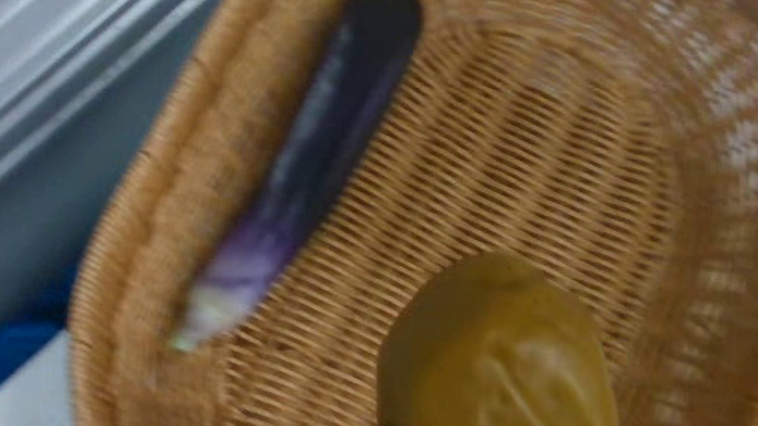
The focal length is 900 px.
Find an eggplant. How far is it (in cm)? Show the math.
Position in the image: (303, 154)
Endpoints: (276, 158), (340, 192)
Size in the image = sqrt((340 - 276)^2 + (192 - 158)^2) = 72 px
Real size ≈ 3.4 cm
Depth = focal length * real size / size in the image = 900 * 3.4 / 72 = 42.5 cm
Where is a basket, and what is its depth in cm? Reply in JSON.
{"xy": [609, 154], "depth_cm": 43.2}
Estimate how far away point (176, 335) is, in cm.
39.9
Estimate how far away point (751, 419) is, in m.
0.333
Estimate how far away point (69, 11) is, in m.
0.429
